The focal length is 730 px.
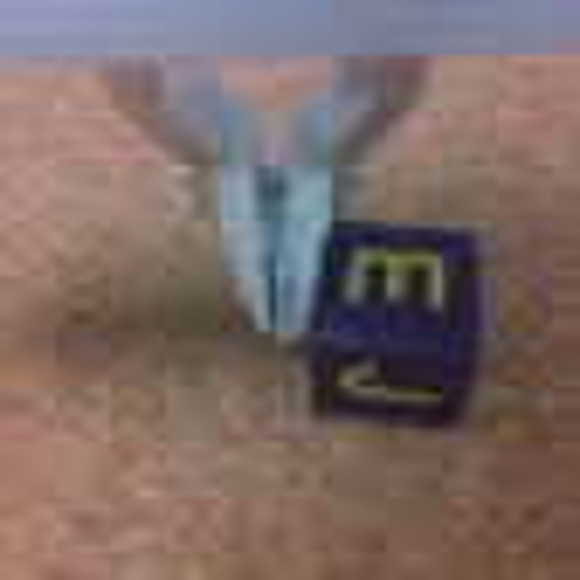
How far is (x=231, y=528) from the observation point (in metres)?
0.17

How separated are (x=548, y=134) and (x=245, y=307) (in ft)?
0.38

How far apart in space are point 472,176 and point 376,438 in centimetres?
9.4

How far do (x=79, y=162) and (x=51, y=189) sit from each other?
1.4 cm

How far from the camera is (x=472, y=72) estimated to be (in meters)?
0.26

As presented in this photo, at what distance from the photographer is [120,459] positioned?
176mm

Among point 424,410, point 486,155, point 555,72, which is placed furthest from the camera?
point 555,72

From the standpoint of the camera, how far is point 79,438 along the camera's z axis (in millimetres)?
180

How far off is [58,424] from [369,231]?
0.300ft

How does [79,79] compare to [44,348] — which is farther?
[79,79]

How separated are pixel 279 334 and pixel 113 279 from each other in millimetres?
53

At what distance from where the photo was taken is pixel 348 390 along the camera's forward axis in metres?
0.17

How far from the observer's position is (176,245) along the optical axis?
214 millimetres

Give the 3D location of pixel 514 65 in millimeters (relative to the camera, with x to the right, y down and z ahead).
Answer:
(76, -79, 256)

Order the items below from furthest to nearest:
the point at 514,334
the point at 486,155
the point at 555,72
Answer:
the point at 555,72 → the point at 486,155 → the point at 514,334

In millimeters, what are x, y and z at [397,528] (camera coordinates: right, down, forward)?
(22, 53, 162)

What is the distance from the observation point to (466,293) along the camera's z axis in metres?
0.15

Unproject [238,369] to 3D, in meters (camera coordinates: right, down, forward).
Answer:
(-0.015, 0.020, 0.189)

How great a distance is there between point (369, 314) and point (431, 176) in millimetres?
88

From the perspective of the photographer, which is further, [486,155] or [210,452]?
[486,155]

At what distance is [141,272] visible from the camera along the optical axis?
20.8cm

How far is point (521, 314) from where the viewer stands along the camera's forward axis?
194 mm

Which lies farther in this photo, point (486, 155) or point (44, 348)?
point (486, 155)
